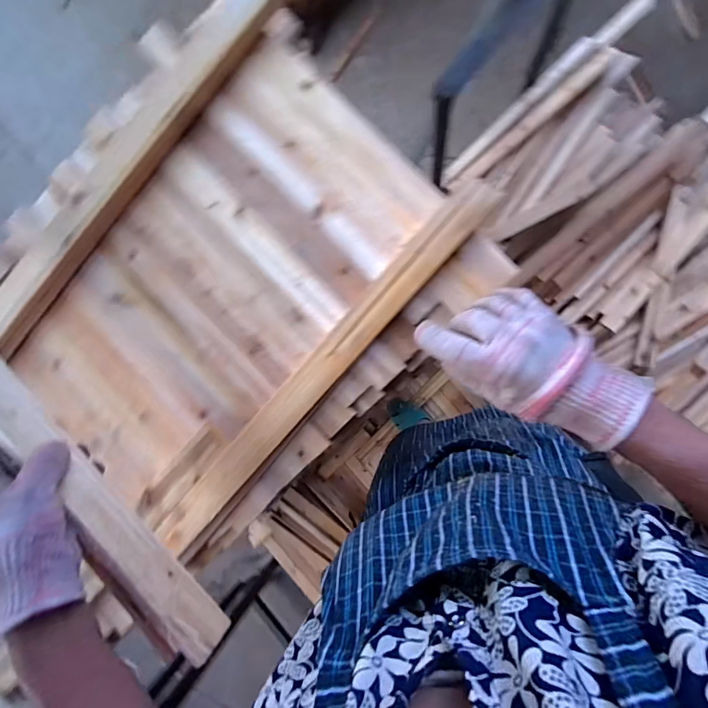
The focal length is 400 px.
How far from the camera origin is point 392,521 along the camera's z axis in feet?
1.112

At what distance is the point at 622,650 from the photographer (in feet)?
0.602

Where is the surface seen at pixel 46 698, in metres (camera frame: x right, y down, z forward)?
(-0.232, 0.260, 0.299)

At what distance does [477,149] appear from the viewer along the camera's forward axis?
1.038 meters

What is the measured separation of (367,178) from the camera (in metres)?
0.457

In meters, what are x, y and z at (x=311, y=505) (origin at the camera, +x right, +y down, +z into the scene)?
(-0.134, 0.479, 1.254)

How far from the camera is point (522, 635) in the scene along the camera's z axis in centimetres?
19.1

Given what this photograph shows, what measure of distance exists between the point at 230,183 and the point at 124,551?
0.408m

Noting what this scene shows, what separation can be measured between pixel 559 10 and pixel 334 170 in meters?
0.799

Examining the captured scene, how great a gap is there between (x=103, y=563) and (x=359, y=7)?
97.77 inches

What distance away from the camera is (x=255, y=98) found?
477 mm

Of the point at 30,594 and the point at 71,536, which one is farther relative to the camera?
the point at 71,536

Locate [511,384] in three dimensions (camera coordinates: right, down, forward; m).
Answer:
(0.122, 0.024, 0.308)

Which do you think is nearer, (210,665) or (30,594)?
(30,594)

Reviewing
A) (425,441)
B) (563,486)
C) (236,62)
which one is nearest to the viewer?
(563,486)

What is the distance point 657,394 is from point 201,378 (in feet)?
3.406

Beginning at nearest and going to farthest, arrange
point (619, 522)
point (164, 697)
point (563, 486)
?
point (619, 522), point (563, 486), point (164, 697)

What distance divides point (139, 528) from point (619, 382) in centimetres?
42.9

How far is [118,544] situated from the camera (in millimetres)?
351

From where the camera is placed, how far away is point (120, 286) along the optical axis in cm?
50.4

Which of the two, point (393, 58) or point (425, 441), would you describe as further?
point (393, 58)

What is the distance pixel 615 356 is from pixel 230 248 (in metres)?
0.969

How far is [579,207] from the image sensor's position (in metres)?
1.009
